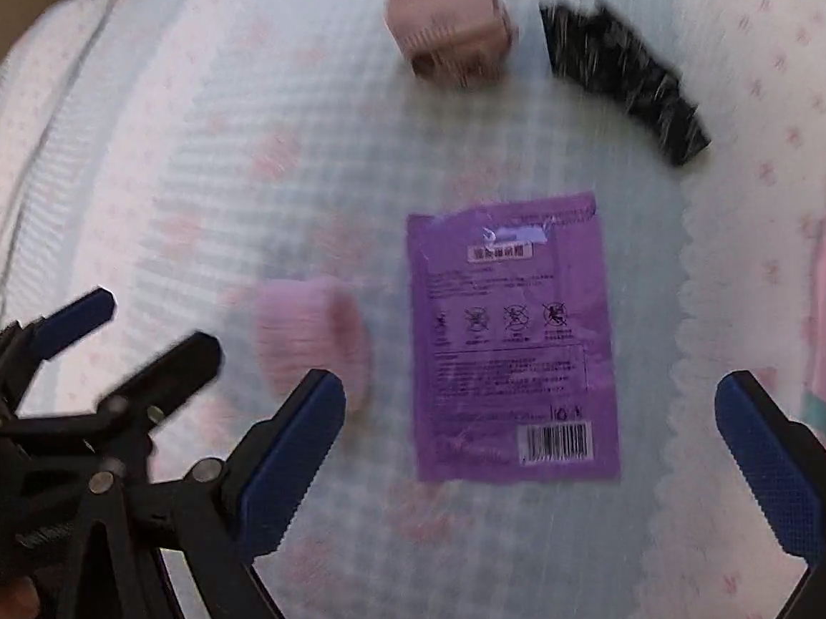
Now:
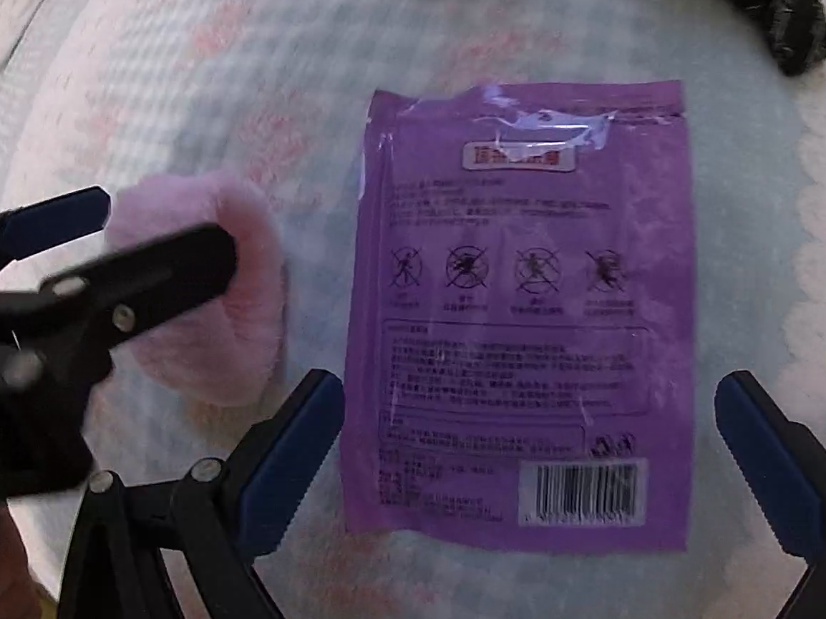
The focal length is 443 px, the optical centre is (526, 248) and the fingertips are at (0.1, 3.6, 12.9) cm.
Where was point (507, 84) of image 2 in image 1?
[488, 204]
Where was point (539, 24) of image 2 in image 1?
[505, 156]
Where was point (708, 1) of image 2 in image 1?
[617, 118]
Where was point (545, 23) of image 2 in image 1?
[509, 154]
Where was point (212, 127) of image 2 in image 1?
[292, 237]
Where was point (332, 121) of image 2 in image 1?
[381, 234]
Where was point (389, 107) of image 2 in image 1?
[418, 225]
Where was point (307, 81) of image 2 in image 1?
[358, 205]
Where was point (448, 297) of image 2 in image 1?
[467, 337]
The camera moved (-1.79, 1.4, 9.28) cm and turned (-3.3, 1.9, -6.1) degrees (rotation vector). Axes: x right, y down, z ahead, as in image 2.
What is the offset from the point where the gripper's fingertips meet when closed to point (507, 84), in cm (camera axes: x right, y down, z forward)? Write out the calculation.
Same point in image 1: (488, 204)
Lens distortion: too large to triangulate
Depth ~ 13.5 cm
Right of the camera ~ -0.6 cm
Down from the camera ~ -5.2 cm
Offset = (right, down, depth) - fingertips = (-0.6, -5.2, 13.5) - (0.1, 3.6, 12.9) = (-0.7, -8.8, 0.6) cm
Between the fingers? no
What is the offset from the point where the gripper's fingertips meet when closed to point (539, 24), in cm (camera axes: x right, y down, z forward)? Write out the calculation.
Same point in image 1: (505, 156)
Lens distortion: too large to triangulate
Depth ~ 14.0 cm
Right of the camera ~ 0.5 cm
Down from the camera ~ -7.8 cm
Offset = (right, down, depth) - fingertips = (0.5, -7.8, 14.0) - (0.1, 3.6, 12.9) = (0.4, -11.4, 1.1) cm
Between the fingers? no
